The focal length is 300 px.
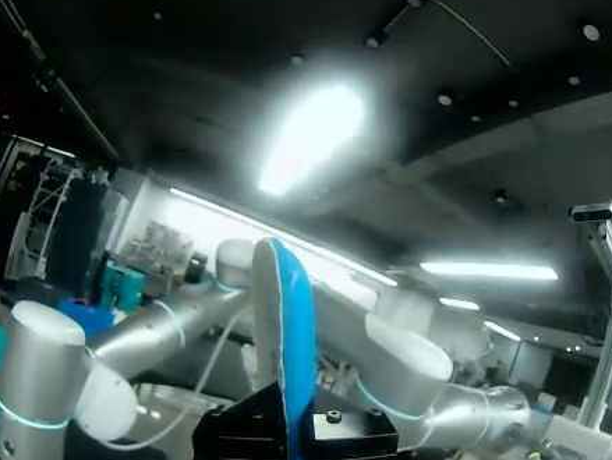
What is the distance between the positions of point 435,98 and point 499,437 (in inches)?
101.17

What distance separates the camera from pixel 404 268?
247.61 inches

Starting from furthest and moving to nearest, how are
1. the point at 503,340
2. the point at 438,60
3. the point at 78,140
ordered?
the point at 503,340, the point at 78,140, the point at 438,60

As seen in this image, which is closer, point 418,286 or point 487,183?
point 487,183

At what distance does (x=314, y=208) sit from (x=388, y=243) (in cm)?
212.3

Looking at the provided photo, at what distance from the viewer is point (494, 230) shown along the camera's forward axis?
3755mm

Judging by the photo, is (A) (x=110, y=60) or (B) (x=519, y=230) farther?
(B) (x=519, y=230)

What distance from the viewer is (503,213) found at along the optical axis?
3.543m

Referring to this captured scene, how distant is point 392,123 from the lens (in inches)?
112.37

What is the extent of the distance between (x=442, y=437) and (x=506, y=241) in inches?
183.91

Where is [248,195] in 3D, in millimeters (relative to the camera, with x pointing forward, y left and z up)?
(6209, 1207, 748)

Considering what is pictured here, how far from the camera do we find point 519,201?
3.089m

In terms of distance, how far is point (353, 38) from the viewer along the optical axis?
1995mm

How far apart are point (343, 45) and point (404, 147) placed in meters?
1.411

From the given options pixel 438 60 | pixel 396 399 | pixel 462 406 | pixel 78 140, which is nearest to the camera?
pixel 396 399

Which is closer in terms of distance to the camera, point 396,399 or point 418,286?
point 396,399

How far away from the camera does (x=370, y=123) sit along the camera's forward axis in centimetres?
298.4

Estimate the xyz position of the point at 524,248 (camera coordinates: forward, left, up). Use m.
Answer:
(4.014, -3.726, -0.142)

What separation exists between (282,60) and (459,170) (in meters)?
2.354

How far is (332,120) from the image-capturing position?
243.0 centimetres

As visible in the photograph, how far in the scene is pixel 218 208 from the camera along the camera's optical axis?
6294 millimetres

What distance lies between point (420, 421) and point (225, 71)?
3.246m

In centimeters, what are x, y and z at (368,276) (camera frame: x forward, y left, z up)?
(663.6, -145.3, -105.2)
